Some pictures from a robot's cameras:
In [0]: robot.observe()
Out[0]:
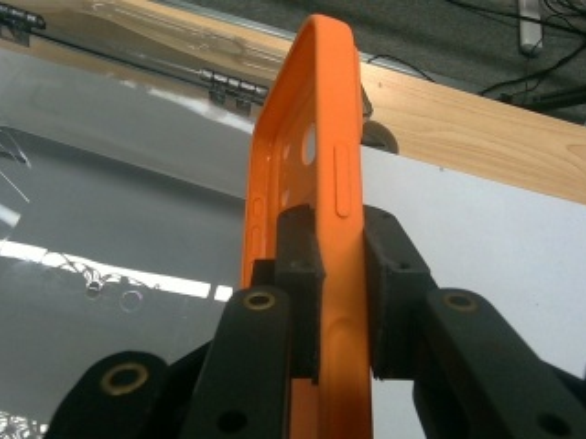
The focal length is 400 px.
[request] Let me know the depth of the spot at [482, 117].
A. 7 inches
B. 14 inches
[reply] B
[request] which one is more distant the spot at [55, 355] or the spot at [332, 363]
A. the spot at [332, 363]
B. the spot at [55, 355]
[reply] B
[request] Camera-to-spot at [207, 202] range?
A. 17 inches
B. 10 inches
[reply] B
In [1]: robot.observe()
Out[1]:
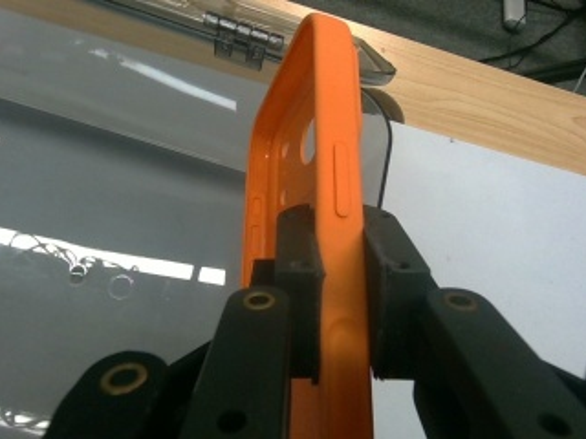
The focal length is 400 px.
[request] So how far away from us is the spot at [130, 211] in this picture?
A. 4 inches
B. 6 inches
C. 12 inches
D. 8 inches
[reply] D
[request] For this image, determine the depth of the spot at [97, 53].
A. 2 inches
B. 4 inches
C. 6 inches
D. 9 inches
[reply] D
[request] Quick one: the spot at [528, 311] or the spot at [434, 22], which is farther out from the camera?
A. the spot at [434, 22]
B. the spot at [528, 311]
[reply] A
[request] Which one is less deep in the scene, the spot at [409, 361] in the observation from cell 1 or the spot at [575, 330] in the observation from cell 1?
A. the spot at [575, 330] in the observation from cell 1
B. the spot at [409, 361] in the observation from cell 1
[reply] B
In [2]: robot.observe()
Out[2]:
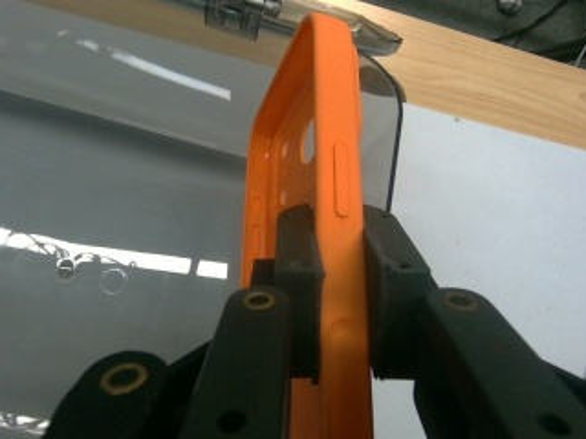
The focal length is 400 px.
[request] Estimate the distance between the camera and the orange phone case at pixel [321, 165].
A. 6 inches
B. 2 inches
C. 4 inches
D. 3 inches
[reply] C
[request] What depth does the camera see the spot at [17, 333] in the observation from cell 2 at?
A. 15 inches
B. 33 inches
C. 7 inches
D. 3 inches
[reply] C
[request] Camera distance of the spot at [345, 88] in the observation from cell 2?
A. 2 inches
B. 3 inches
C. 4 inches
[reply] C
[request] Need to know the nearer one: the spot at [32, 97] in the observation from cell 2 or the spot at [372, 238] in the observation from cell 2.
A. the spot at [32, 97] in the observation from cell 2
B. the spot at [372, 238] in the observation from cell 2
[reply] B
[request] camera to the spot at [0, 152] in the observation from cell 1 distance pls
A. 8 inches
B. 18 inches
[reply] A
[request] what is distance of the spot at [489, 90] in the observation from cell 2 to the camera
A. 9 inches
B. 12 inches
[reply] B
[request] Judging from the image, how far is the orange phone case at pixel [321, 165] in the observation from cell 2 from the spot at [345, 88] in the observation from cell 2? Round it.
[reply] 1 inch.
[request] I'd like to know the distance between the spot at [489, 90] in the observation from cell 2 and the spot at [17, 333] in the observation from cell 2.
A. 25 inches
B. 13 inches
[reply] B
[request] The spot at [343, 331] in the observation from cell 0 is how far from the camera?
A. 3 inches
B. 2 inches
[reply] A
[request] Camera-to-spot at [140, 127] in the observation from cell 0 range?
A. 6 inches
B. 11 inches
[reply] B
